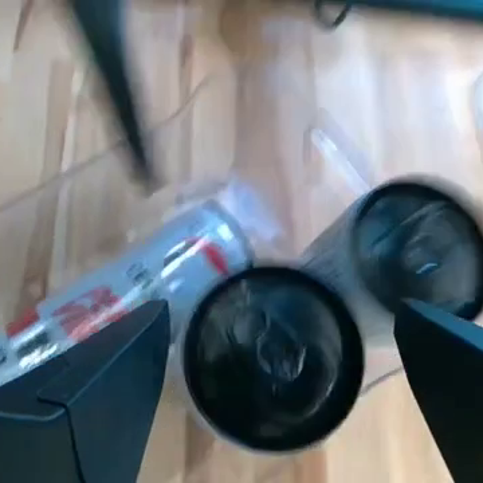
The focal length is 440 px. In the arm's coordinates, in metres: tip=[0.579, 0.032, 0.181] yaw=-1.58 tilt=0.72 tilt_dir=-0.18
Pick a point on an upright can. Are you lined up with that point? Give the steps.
Upright can: pixel (271, 352)
Going straight down, the gripper lands at: (270, 328)
Gap right in the picture: about 0.000 m
Gap up in the picture: about -0.007 m
Picture right, in the arm's axes = (cos(yaw), sin(yaw)) = (cos(-1.58), sin(-1.58)) = (-0.009, -1.000)
Picture up, in the arm's axes = (-sin(yaw), cos(yaw)) = (1.000, -0.009)
Move = gap right * picture right + gap up * picture up = 0.000 * (-0.009, -1.000) + (-0.007) * (1.000, -0.009) = (-0.007, 0.000) m
Goal = tip + move = (0.579, 0.032) + (-0.007, 0.000) = (0.572, 0.032) m
Length of the move = sqrt((-0.007)^2 + 0.000^2) = 0.007 m
Lined up (within 0.02 m)? 0.007 < 0.02, so yes
